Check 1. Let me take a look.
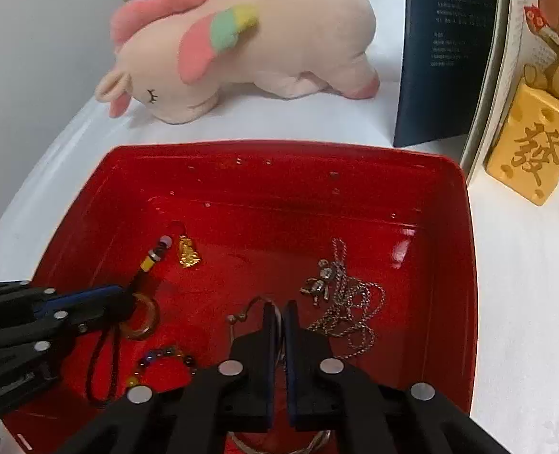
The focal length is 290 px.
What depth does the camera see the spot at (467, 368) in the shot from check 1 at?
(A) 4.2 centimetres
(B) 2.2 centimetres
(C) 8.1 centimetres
C

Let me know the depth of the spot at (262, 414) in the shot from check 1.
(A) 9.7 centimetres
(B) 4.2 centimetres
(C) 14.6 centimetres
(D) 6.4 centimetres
D

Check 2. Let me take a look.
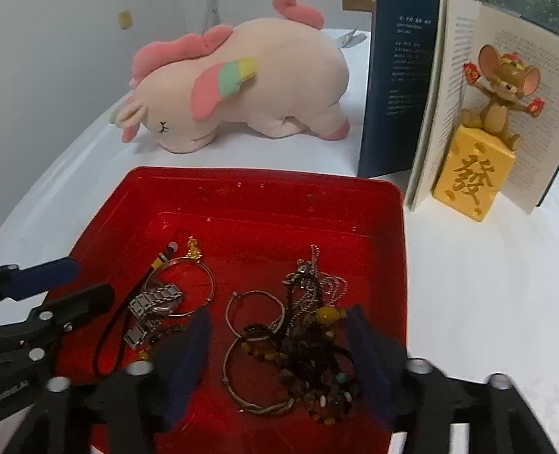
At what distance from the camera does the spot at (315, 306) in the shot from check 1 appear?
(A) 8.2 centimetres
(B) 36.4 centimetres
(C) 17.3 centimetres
C

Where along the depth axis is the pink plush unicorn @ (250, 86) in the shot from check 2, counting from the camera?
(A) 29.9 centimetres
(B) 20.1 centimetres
A

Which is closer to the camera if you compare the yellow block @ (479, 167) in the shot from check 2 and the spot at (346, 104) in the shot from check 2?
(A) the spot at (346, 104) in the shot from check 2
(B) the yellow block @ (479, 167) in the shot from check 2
B

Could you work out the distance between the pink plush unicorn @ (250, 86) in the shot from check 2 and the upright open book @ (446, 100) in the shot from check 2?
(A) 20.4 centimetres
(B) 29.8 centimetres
A

